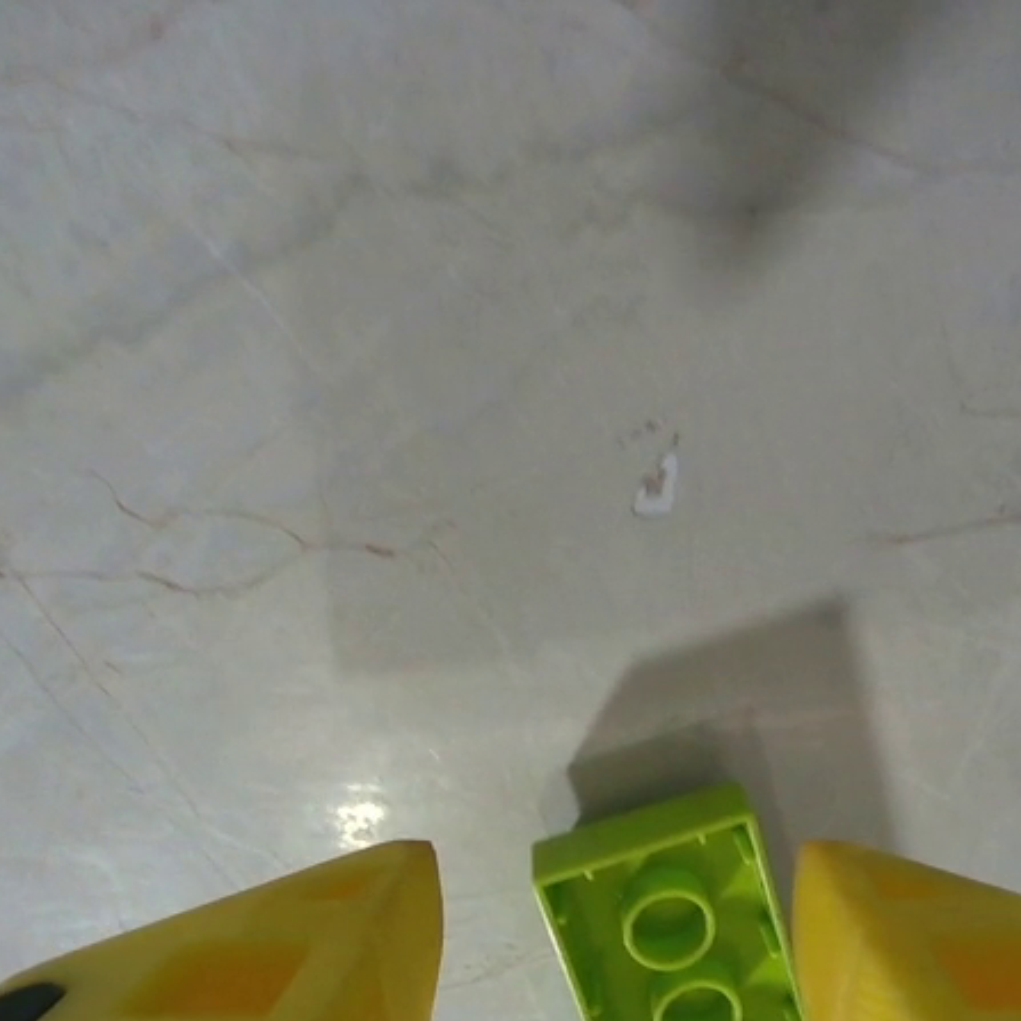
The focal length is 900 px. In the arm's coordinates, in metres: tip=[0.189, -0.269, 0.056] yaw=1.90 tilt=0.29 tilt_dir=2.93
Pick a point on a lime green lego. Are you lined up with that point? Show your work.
Lime green lego: pixel (658, 903)
Going straight down, the gripper lands at: (573, 736)
Error right in the picture ≈ 0.010 m
Error up in the picture ≈ -0.023 m
Picture right, in the arm's axes = (cos(yaw), sin(yaw)) = (cos(1.90), sin(1.90)) = (-0.323, 0.946)
Picture up, in the arm's axes = (-sin(yaw), cos(yaw)) = (-0.946, -0.323)
Move = error right · picture right + error up · picture up = 0.010 · (-0.323, 0.946) + (-0.023) · (-0.946, -0.323) = (0.019, 0.017) m
New position = tip + move = (0.189, -0.269) + (0.019, 0.017) = (0.208, -0.252) m
Distance to move = √(0.019² + 0.017²) = 0.025 m
Lined up (within 0.02 m)? 0.025 ≥ 0.02, so no
